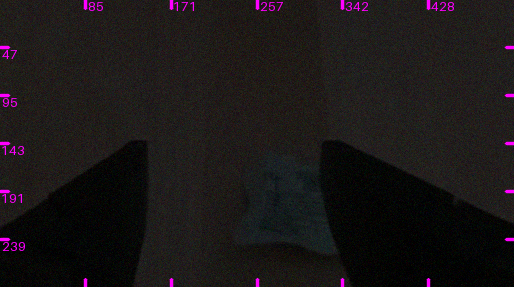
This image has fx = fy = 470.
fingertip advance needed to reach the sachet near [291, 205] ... 3.2 centimetres
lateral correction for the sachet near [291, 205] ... right
